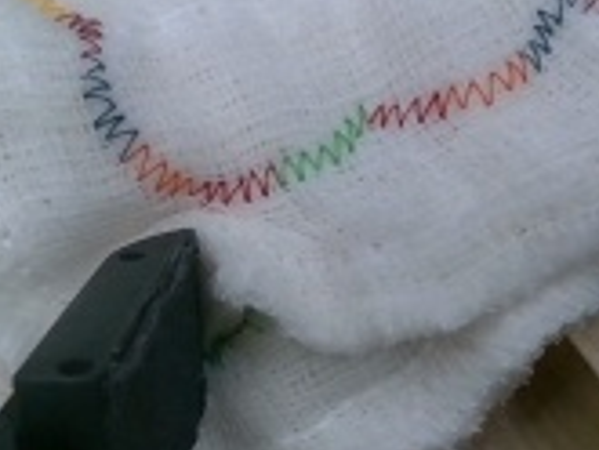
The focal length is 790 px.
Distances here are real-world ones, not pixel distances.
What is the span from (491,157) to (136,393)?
4.8 cm

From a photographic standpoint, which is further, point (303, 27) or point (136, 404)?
point (303, 27)

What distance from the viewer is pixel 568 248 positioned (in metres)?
0.089

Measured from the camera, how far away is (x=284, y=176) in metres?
0.091

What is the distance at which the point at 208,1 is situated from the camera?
9.8 centimetres

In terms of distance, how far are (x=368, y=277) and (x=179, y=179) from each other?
0.024 m

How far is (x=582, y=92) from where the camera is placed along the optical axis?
0.093 meters

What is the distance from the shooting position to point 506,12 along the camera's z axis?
9.5 cm

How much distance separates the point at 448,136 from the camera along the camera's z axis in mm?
91

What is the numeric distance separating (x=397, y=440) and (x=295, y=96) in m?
0.041

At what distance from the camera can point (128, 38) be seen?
96mm

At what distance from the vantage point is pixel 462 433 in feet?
0.281

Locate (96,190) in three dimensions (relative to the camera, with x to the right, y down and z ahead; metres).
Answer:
(-0.023, -0.004, 0.090)

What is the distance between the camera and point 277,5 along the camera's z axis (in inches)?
3.85

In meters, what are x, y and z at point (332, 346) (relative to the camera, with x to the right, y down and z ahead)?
(0.004, 0.013, 0.084)

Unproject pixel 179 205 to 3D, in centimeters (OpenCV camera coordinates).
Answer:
(-1.3, -0.2, 9.1)

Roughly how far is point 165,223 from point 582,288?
1.92 inches

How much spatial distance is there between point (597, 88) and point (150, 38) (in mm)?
54

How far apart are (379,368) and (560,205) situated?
0.028 m

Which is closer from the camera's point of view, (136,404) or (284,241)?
(136,404)
